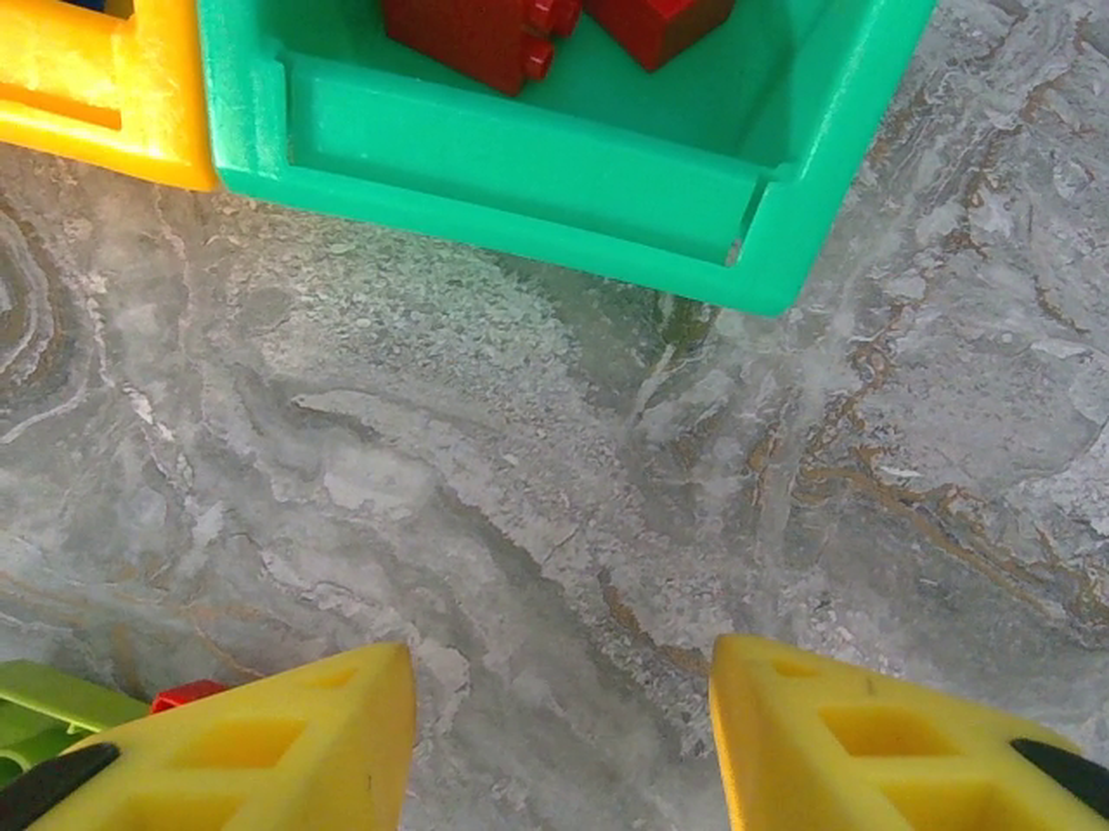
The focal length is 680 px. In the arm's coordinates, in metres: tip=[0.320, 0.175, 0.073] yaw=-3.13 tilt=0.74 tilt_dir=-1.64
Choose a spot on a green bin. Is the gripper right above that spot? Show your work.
Green bin: pixel (520, 173)
Where the gripper would land: (546, 653)
Offset right in the picture ≈ -0.006 m
Offset up in the picture ≈ 0.089 m
Picture right, in the arm's axes = (cos(yaw), sin(yaw)) = (cos(-3.13), sin(-3.13)) = (-1.000, -0.012)
Picture up, in the arm's axes = (-sin(yaw), cos(yaw)) = (0.012, -1.000)
Move = offset right · picture right + offset up · picture up = -0.006 · (-1.000, -0.012) + 0.089 · (0.012, -1.000) = (0.007, -0.089) m
Target = tip + move = (0.320, 0.175) + (0.007, -0.089) = (0.327, 0.086) m
Length of the move = √(0.007² + (-0.089)²) = 0.089 m
Lined up (within 0.02 m)? 0.089 ≥ 0.02, so no
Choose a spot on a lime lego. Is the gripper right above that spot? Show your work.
Lime lego: pixel (44, 702)
Where the gripper would land: (546, 653)
Offset right in the picture ≈ -0.090 m
Offset up in the picture ≈ -0.006 m
Picture right, in the arm's axes = (cos(yaw), sin(yaw)) = (cos(-3.13), sin(-3.13)) = (-1.000, -0.012)
Picture up, in the arm's axes = (-sin(yaw), cos(yaw)) = (0.012, -1.000)
Move = offset right · picture right + offset up · picture up = -0.090 · (-1.000, -0.012) + (-0.006) · (0.012, -1.000) = (0.090, 0.007) m
Target = tip + move = (0.320, 0.175) + (0.090, 0.007) = (0.410, 0.182) m
Length of the move = √(0.090² + 0.007²) = 0.090 m
Lined up (within 0.02 m)? 0.090 ≥ 0.02, so no
